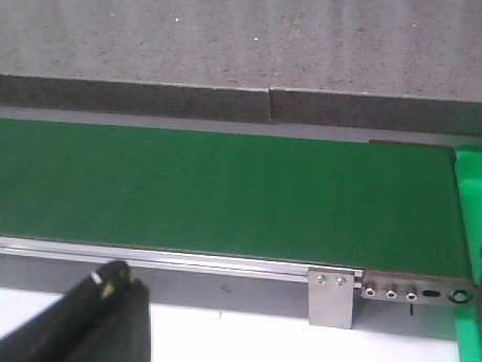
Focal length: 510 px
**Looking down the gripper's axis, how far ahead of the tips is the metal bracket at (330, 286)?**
Roughly 22.3 centimetres ahead of the tips.

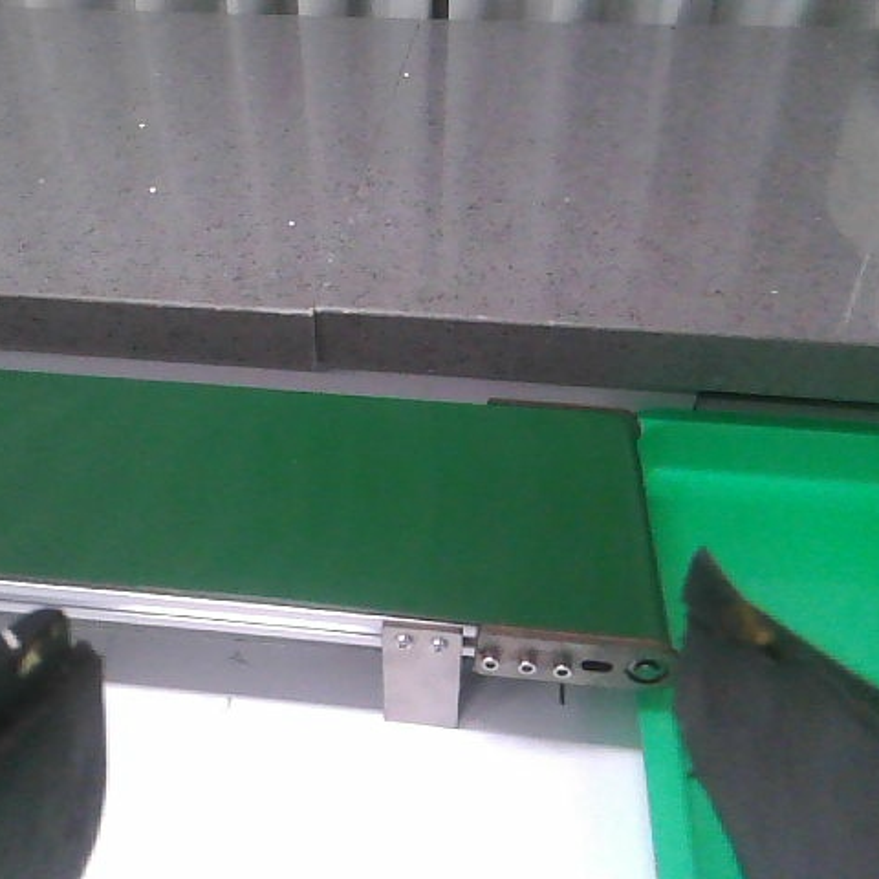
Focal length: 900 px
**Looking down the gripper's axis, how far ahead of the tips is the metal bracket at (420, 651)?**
Roughly 22.4 centimetres ahead of the tips.

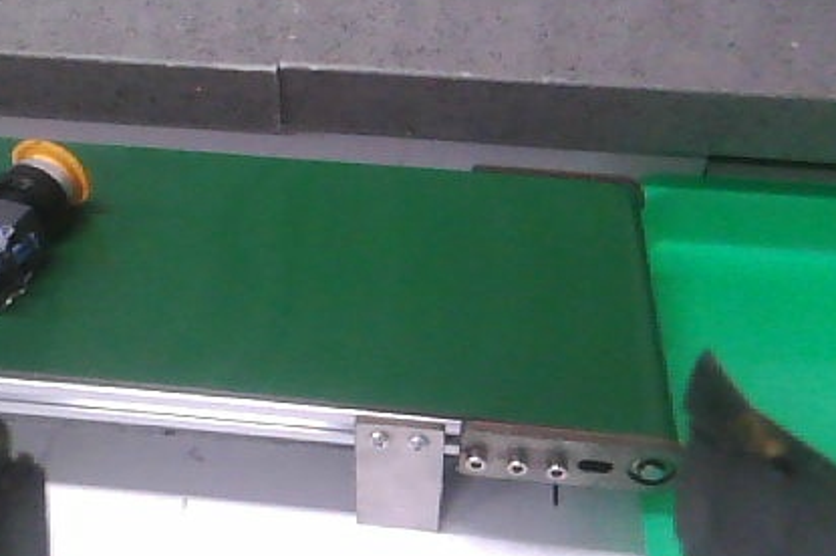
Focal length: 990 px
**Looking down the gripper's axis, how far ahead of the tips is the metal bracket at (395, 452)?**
Roughly 22.1 centimetres ahead of the tips.

